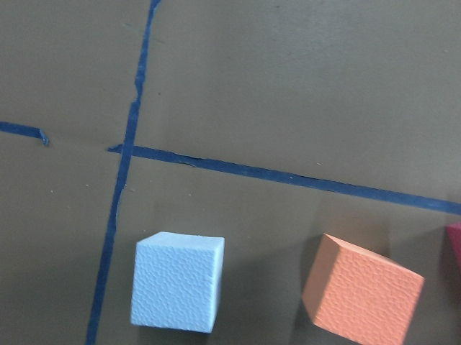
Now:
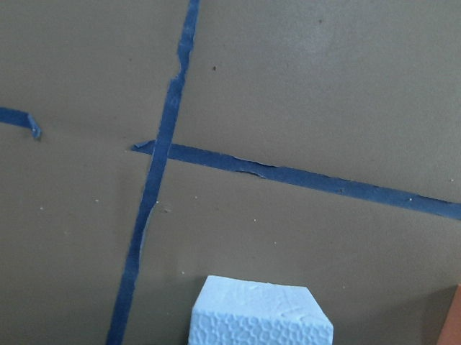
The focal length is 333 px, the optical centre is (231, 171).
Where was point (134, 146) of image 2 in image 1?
[109, 149]
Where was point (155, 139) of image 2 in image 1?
[122, 143]
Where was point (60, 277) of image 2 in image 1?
[66, 236]
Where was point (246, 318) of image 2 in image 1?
[167, 247]
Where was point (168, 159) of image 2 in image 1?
[131, 156]
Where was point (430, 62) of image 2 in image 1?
[305, 83]
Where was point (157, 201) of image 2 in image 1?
[125, 184]
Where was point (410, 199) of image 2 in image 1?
[291, 177]
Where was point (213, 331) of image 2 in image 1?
[148, 255]
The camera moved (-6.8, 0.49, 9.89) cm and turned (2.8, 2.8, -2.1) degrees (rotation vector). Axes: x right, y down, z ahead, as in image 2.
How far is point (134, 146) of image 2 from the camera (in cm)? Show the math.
Match in image 1: (109, 149)
Lens distortion: small
With the camera's turn undone = (109, 149) rotated by (-2.8, -2.8, 2.1) degrees = (91, 160)
Disparity in x = 91 − 134 = -43 px
Pixels from centre = 91 − 231 = -140 px
Depth = (focal length × move right − pixels from centre × move ahead) / disparity = (333 × (-6.8) − (-140) × 9.89) / (-43) = (-2264.4 − (-1384.6)) / (-43) = -879.8 / (-43) = 20.5 cm
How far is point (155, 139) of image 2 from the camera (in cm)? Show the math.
Match in image 1: (122, 143)
Lens distortion: small
With the camera's turn undone = (122, 143) rotated by (-2.8, -2.8, 2.1) degrees = (105, 155)
Disparity in x = 105 − 155 = -50 px
Pixels from centre = 105 − 231 = -126 px
Depth = (focal length × move right − pixels from centre × move ahead) / disparity = (333 × (-6.8) − (-126) × 9.89) / (-50) = (-2264.4 − (-1246.14)) / (-50) = -1018.26 / (-50) = 20.4 cm
